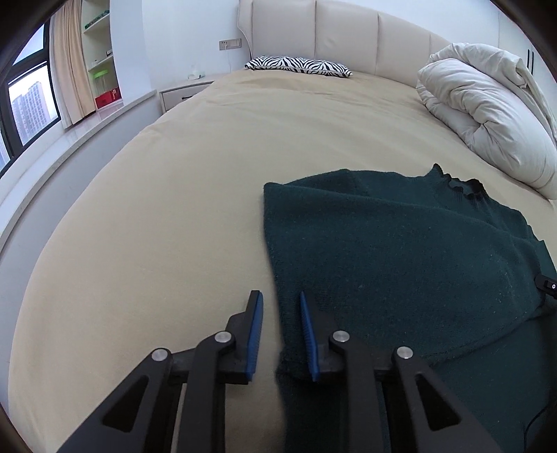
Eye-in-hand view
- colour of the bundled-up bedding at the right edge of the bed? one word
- White
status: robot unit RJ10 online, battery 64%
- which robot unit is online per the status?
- RJ10
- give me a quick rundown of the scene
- A bedroom with a large bed, its padded headboard against the far wall and a window on the left. A dark garment is laid out on the sheet, with gripper jaws reaching in from the bottom of the frame. Some bedding and a patterned item sit towards the head of the bed.
- How far is the beige bed sheet at <174, 209> to the dark green knit sweater at <400, 254>?
- The distance is about 0.183 meters.
- Does the dark green knit sweater at <400, 254> lie farther from the camera than the zebra-print pillow at <299, 65>? (yes/no)
- No.
- the beige bed sheet at <174, 209> or the spot at <186, 162> nearer to camera
- The beige bed sheet at <174, 209> is closer.
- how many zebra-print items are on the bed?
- One
